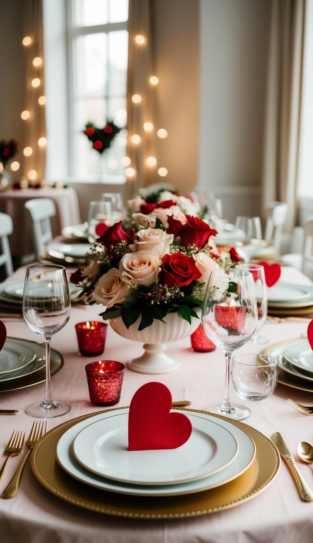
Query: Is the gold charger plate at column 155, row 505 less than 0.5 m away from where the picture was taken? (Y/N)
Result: N.
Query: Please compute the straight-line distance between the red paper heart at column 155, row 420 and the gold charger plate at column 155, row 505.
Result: Approx. 0.15 m.
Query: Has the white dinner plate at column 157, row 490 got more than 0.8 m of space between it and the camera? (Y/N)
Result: Y.
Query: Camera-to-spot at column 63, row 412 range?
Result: Approx. 1.29 m.
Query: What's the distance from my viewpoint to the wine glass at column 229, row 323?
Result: Approx. 1.25 m.
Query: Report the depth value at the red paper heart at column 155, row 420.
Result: Approx. 1.13 m.
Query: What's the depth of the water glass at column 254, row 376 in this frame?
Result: Approx. 1.28 m.
